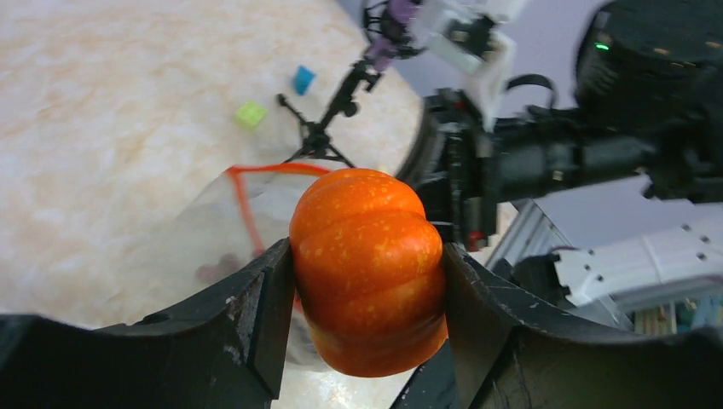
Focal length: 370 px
| farthest of the point at <31, 287> and the point at <77, 385> | the point at <31, 287> |
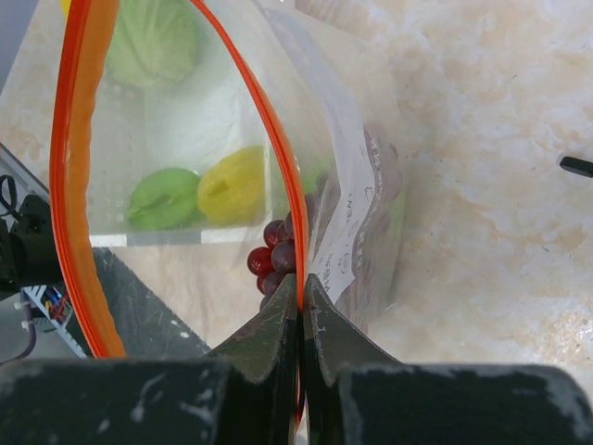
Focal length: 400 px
| farthest of the point at <493, 358> and the point at <251, 344> | the point at <493, 358> |
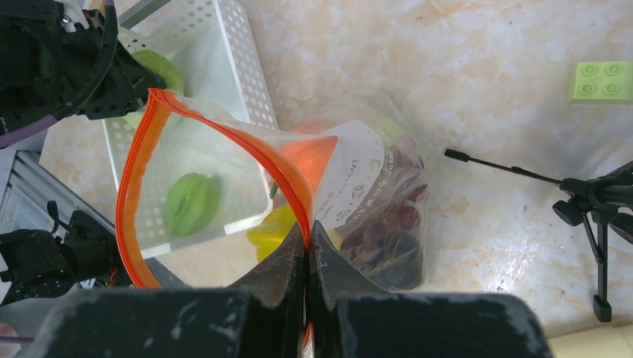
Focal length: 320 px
| farthest of the point at <437, 34> and the point at <301, 28> | the point at <301, 28> |
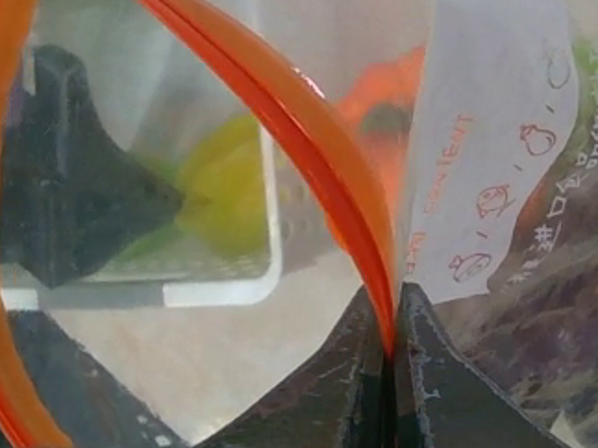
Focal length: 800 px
| farthest of the point at <411, 371> and the point at <337, 447> | the point at <411, 371> |
